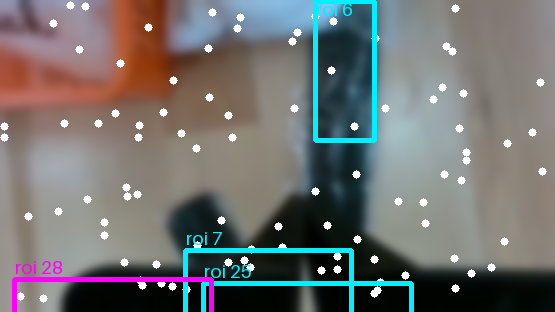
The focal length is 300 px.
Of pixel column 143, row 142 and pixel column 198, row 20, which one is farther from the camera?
pixel column 143, row 142

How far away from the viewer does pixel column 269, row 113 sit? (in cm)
13.6

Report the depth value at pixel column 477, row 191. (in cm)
12.5

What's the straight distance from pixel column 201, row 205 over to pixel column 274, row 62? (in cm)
7.4

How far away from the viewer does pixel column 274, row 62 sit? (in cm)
13.5

